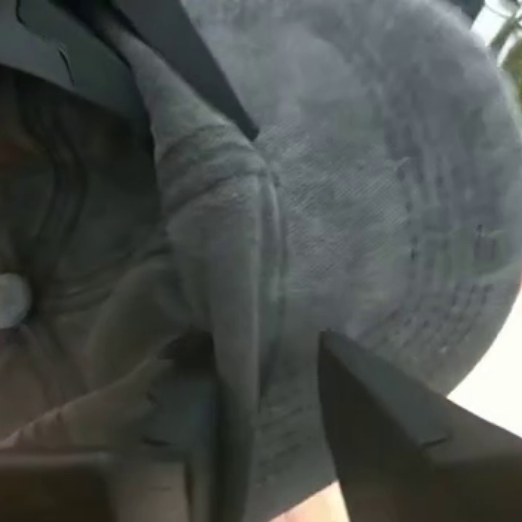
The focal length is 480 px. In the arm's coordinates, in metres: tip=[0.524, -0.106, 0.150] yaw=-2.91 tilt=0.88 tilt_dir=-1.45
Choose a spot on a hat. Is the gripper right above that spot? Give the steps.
Hat: pixel (235, 320)
Where the gripper would land: (280, 350)
Gap right in the image ≈ -0.013 m
Gap up in the image ≈ -0.002 m
Image right, in the arm's axes = (cos(yaw), sin(yaw)) = (cos(-2.91), sin(-2.91)) = (-0.973, -0.230)
Image up, in the arm's axes = (-sin(yaw), cos(yaw)) = (0.230, -0.973)
Move = gap right * image right + gap up * image up = -0.013 * (-0.973, -0.230) + (-0.002) * (0.230, -0.973) = (0.012, 0.005) m
Goal = tip + move = (0.524, -0.106) + (0.012, 0.005) = (0.536, -0.101) m
Length of the move = sqrt(0.012^2 + 0.005^2) = 0.013 m
Lined up (within 0.02 m)? 0.013 < 0.02, so yes
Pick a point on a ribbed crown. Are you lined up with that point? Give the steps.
Ribbed crown: pixel (96, 244)
Where the gripper would land: (280, 350)
Gap right in the image ≈ -0.046 m
Gap up in the image ≈ 0.029 m
Image right, in the arm's axes = (cos(yaw), sin(yaw)) = (cos(-2.91), sin(-2.91)) = (-0.973, -0.230)
Image up, in the arm's axes = (-sin(yaw), cos(yaw)) = (0.230, -0.973)
Move = gap right * image right + gap up * image up = -0.046 * (-0.973, -0.230) + 0.029 * (0.230, -0.973) = (0.051, -0.018) m
Goal = tip + move = (0.524, -0.106) + (0.051, -0.018) = (0.575, -0.124) m
Length of the move = sqrt(0.051^2 + (-0.018)^2) = 0.054 m
Lined up (within 0.02 m)? 0.054 >= 0.02, so no
